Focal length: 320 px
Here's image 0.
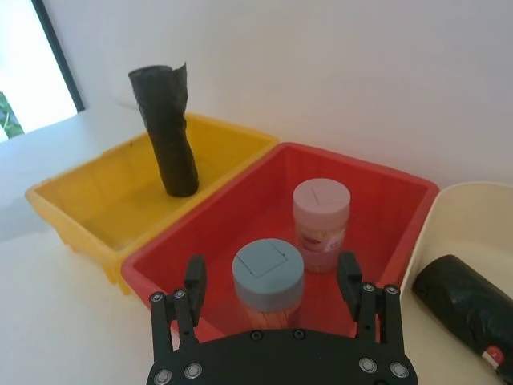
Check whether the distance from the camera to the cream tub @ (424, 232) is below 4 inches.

nope

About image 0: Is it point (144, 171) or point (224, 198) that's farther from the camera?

point (144, 171)

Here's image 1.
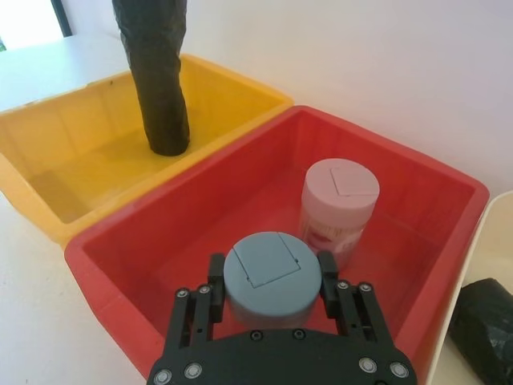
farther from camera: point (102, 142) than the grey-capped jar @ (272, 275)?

yep

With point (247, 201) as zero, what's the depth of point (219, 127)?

3 inches

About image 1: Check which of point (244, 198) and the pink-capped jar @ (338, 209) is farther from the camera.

point (244, 198)

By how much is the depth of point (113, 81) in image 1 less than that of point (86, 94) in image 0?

17 inches

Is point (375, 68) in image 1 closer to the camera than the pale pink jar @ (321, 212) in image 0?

nope

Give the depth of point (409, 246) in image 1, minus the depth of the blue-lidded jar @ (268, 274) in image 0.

2 inches

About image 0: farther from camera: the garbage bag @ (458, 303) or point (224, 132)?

point (224, 132)

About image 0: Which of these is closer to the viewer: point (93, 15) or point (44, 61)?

point (93, 15)

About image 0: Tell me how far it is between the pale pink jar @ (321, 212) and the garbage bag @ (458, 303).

5 inches

